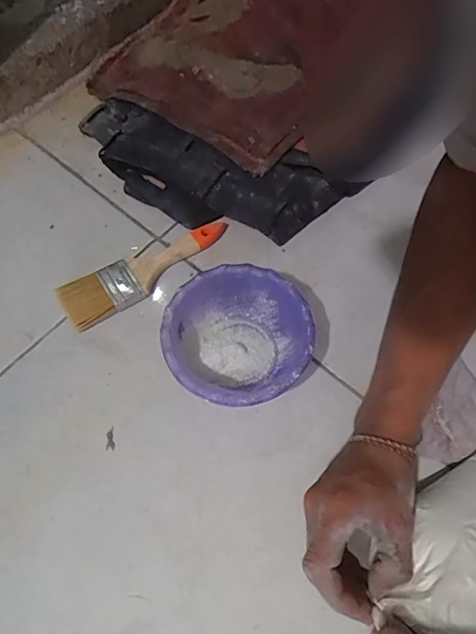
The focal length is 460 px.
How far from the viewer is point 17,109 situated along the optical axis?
23.09 inches

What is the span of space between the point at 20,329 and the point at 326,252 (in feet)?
1.054

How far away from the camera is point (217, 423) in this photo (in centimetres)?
42.0

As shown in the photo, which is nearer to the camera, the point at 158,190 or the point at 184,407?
the point at 184,407

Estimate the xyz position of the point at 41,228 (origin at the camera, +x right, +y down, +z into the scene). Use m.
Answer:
(-0.218, -0.097, 0.517)

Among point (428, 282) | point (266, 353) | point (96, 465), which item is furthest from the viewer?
point (266, 353)

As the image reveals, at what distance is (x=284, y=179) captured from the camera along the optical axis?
499 millimetres

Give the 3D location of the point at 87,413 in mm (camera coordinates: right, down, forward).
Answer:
(-137, 89, 420)

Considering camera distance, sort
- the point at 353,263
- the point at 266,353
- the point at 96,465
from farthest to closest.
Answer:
the point at 353,263, the point at 266,353, the point at 96,465

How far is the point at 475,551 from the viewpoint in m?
0.305

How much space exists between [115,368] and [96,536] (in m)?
0.145

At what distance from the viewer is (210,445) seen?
41.0 centimetres

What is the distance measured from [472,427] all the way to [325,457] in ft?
0.433

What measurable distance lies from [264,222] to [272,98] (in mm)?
175

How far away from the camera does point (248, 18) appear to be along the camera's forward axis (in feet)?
2.045

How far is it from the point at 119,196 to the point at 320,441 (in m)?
0.349

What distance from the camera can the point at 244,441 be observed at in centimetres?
41.2

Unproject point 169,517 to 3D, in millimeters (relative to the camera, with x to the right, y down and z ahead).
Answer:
(-58, 168, 380)

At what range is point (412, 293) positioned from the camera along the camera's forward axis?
0.348m

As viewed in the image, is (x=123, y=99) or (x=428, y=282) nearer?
(x=428, y=282)

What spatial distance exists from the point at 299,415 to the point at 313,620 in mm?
160

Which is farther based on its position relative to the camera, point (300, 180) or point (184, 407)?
point (300, 180)

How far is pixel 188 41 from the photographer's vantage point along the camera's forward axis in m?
0.594
